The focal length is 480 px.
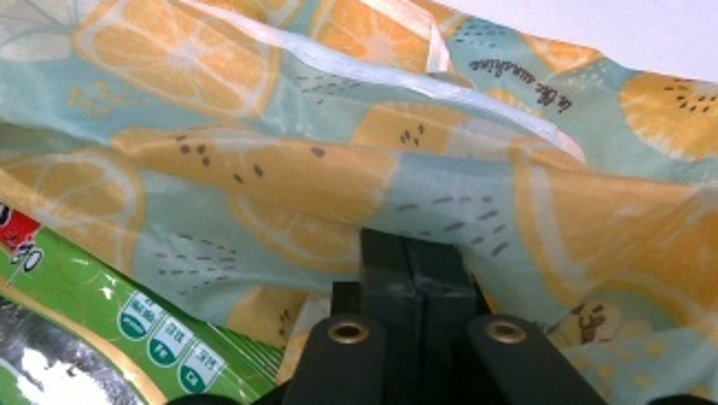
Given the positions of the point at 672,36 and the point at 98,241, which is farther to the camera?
the point at 672,36

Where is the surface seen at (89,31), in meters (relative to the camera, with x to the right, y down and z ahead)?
(-0.056, -0.035, 0.101)

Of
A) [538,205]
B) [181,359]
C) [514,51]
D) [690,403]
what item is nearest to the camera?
[690,403]

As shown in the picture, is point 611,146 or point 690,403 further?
point 611,146

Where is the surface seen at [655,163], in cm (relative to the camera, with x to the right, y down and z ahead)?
(6.2, -0.8, 10.0)

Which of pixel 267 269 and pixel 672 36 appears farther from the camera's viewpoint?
pixel 672 36

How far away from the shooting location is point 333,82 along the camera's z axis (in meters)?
0.10

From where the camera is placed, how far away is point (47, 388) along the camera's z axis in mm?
103

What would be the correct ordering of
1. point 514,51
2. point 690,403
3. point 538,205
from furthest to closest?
point 514,51 → point 538,205 → point 690,403

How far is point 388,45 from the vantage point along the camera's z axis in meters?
0.14

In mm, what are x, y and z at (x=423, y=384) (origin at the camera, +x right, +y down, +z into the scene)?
(10, 29, 75)

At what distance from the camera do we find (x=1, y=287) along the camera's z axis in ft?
0.37

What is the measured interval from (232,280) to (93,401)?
0.05 metres

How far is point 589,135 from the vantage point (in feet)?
0.35

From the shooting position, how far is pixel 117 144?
0.305 feet

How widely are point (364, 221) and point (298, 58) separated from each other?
0.137 feet

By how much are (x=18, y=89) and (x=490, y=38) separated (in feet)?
0.40

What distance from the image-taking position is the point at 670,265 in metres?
0.08

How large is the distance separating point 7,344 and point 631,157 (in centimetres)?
14.4

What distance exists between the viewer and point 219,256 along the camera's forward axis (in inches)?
3.50

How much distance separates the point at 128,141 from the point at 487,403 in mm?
78

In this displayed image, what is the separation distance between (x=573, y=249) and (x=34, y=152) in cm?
10.6

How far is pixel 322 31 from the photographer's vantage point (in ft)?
0.45
